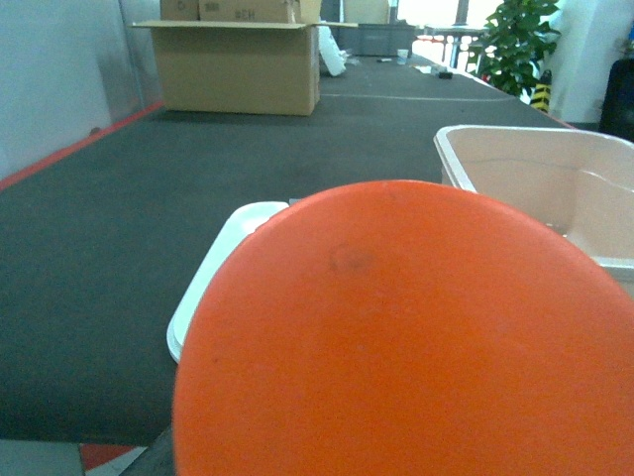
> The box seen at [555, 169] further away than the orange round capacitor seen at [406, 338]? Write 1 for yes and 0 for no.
1
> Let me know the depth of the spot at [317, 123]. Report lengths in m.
1.15 meters
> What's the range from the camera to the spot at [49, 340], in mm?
400 millimeters
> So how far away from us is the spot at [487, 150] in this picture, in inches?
21 inches
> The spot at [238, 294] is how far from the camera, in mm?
73 millimeters
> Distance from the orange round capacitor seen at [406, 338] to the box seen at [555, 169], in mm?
564 millimeters
